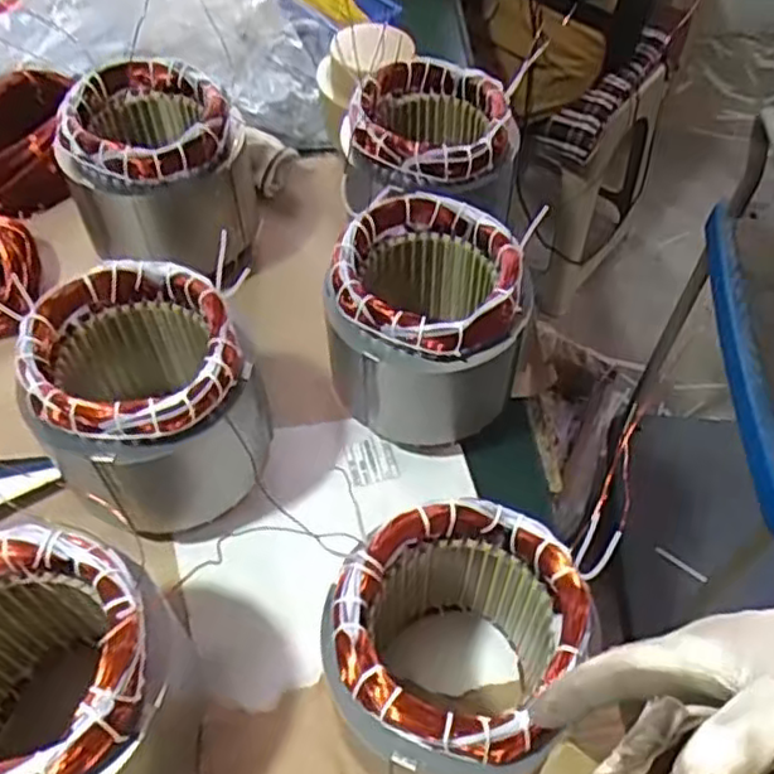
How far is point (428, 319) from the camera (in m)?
0.569
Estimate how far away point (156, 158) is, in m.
0.652
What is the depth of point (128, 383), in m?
0.515
